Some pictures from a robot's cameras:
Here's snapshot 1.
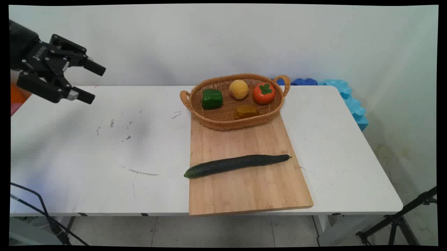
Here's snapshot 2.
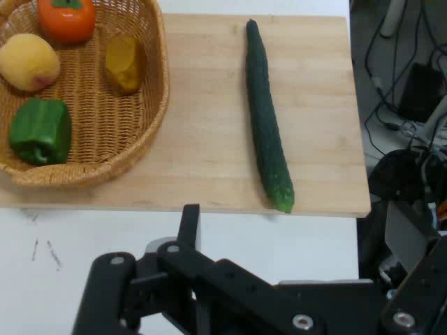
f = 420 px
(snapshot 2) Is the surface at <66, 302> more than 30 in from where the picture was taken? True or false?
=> false
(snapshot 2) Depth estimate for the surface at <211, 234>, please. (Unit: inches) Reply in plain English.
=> It's about 22 in away.
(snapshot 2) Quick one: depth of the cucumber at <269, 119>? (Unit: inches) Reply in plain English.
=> Close to 23 in.
